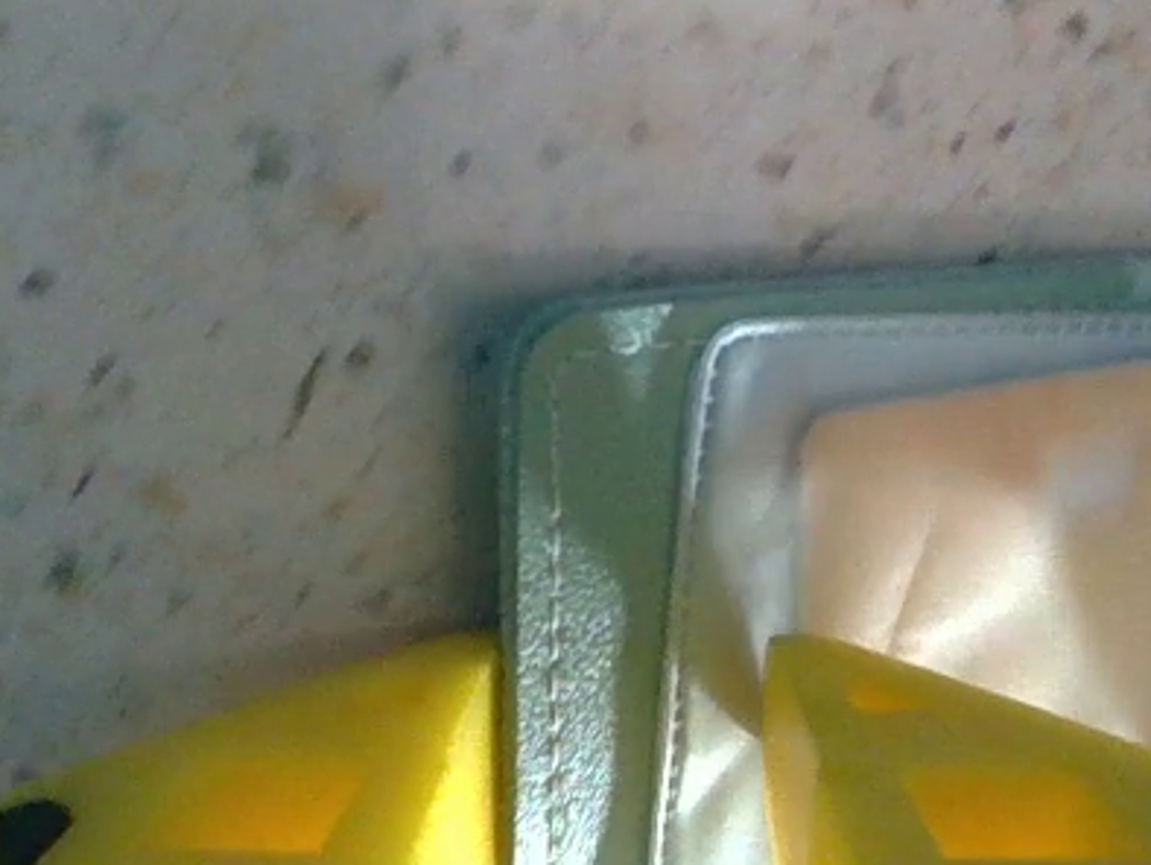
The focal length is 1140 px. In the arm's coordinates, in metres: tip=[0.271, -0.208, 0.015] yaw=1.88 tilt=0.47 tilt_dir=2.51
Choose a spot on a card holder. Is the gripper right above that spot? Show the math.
Card holder: at (579, 509)
Spot straight below the gripper: (635, 687)
Error right in the picture ≈ -0.005 m
Error up in the picture ≈ 0.017 m
Picture right, in the arm's axes = (cos(yaw), sin(yaw)) = (cos(1.88), sin(1.88)) = (-0.304, 0.953)
Picture up, in the arm's axes = (-sin(yaw), cos(yaw)) = (-0.953, -0.304)
Move = error right × picture right + error up × picture up = -0.005 × (-0.304, 0.953) + 0.017 × (-0.953, -0.304) = (-0.015, -0.010) m
Target = tip + move = (0.271, -0.208) + (-0.015, -0.010) = (0.256, -0.218) m
Distance to move = √((-0.015)² + (-0.010)²) = 0.018 m
Lined up (within 0.02 m)? 0.018 < 0.02, so yes
